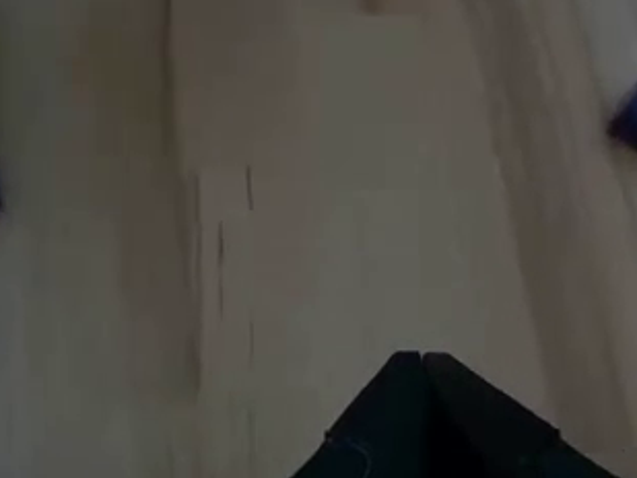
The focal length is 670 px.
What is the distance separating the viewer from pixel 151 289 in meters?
0.204

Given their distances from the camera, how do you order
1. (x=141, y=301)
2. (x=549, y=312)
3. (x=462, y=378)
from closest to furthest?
1. (x=462, y=378)
2. (x=141, y=301)
3. (x=549, y=312)

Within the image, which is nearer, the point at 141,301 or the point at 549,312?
the point at 141,301

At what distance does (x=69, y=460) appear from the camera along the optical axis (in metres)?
0.181

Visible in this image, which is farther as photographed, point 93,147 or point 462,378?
point 93,147

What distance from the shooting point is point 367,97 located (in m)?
0.245

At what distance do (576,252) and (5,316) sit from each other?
0.187m

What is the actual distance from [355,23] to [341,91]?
3.2 cm

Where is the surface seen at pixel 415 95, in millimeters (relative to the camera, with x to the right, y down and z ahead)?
(36, -53, 248)

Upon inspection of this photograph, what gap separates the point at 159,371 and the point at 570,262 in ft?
0.471

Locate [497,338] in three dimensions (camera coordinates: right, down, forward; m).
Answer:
(0.059, 0.033, 0.216)

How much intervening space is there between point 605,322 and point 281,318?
0.370 feet

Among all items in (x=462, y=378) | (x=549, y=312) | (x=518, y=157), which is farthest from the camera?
(x=518, y=157)

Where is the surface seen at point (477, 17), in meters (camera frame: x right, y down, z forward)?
(0.064, -0.089, 0.269)

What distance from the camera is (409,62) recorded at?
0.254 m

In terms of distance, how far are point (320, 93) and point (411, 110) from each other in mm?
34

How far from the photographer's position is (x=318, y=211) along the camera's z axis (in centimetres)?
22.3

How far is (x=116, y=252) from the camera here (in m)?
0.207

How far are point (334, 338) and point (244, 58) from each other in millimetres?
106

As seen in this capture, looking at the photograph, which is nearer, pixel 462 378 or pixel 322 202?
pixel 462 378

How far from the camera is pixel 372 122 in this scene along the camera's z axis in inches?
9.47

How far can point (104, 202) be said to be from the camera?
8.34 inches

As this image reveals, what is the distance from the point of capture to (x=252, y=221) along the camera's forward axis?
0.714 feet
